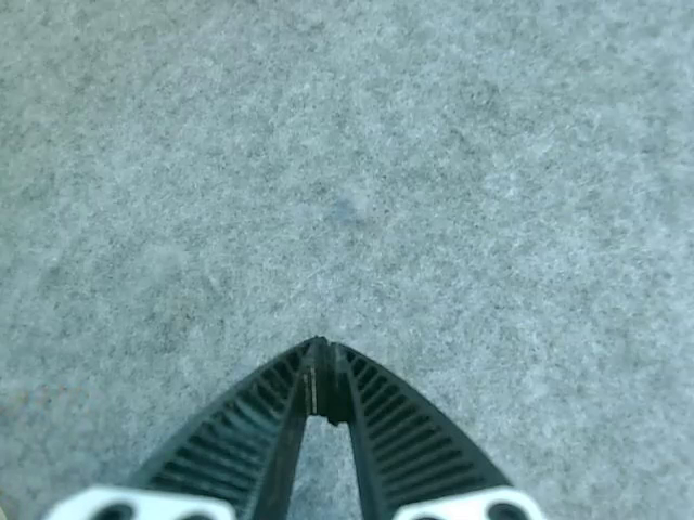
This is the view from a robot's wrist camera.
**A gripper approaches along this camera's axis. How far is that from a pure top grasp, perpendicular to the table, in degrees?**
25 degrees

